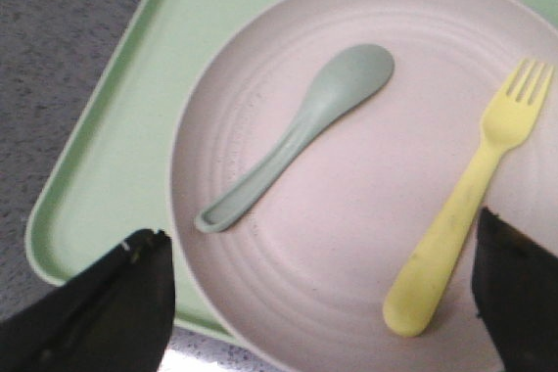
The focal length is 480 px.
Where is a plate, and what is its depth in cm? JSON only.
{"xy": [297, 279], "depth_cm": 24.9}
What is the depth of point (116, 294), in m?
0.088
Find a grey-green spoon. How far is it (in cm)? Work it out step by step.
Pixel: (359, 70)
Endpoints: (194, 222), (383, 48)
Size in pixels = sqrt((383 - 194)^2 + (222 - 48)^2) = 257 px
Real size: about 15.0 cm
Depth = focal length * real size / size in pixels = 480 * 15.0 / 257 = 28.0 cm
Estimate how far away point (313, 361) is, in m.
0.214
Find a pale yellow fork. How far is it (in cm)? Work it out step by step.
Pixel: (510, 116)
Endpoints: (395, 332), (539, 63)
Size in pixels = sqrt((539 - 395)^2 + (332 - 63)^2) = 305 px
Real size: about 16.1 cm
Depth = focal length * real size / size in pixels = 480 * 16.1 / 305 = 25.3 cm
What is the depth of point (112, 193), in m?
0.292
